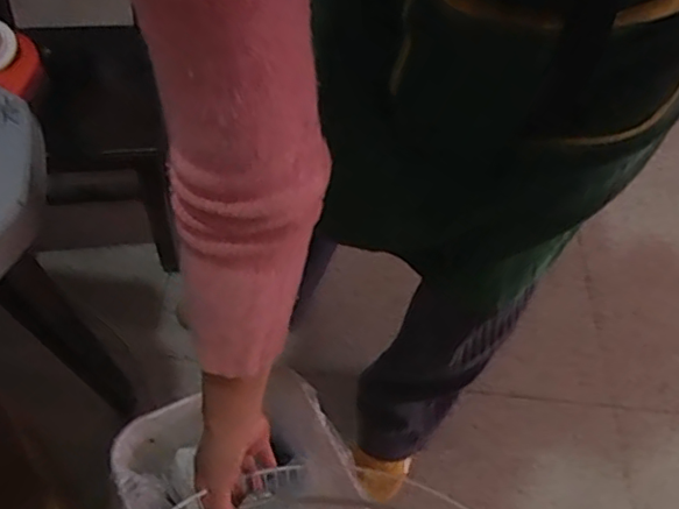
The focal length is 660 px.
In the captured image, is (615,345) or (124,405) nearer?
(124,405)

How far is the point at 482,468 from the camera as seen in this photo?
40.36 inches

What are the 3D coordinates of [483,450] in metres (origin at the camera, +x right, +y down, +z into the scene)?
(0.220, 0.299, 1.040)

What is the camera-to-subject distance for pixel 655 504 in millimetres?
1011

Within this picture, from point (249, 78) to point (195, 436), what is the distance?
632 millimetres

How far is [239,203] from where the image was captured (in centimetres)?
37.5

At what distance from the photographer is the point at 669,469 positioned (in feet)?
3.40

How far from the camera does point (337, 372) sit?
1.13 metres

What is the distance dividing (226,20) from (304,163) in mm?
113

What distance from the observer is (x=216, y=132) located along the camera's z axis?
33.8cm

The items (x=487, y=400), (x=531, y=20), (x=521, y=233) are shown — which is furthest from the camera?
(x=487, y=400)

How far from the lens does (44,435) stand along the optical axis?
2.807 feet

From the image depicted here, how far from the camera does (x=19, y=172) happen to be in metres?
0.43

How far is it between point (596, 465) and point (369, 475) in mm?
366

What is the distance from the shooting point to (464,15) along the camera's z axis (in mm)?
534

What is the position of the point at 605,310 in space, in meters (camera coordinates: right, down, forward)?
(0.464, 0.097, 1.200)

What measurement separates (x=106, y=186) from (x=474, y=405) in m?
0.66

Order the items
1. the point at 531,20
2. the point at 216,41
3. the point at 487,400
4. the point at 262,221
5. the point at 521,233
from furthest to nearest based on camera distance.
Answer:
the point at 487,400, the point at 521,233, the point at 531,20, the point at 262,221, the point at 216,41

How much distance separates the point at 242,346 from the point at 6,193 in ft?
0.63

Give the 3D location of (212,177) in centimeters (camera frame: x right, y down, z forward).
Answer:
(-7.1, -4.3, 36.3)

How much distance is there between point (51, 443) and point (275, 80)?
2.386 feet

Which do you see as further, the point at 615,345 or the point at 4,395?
the point at 615,345

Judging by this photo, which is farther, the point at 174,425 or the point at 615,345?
the point at 615,345
